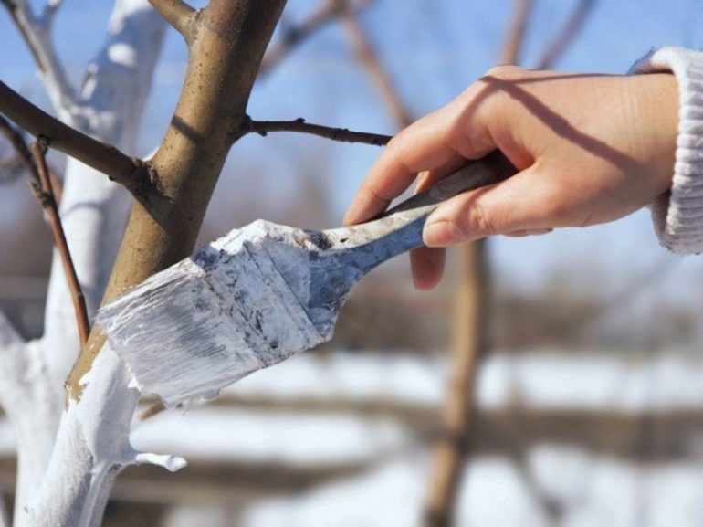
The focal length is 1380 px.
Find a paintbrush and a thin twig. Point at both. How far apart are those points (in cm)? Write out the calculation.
Paintbrush: at (261, 294), depth ≈ 58.4 cm
Thin twig: at (60, 240), depth ≈ 69.5 cm
Difference in the image plane ≈ 11.1 cm
Depth difference = 69.5 - 58.4 = 11.1 cm
Total distance = √(difference in the image plane² + depth difference²) = √(11.1² + 11.1²) = 15.7 cm
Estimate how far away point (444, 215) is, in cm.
60.4
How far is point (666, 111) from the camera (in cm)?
58.5
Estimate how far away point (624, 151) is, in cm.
58.5
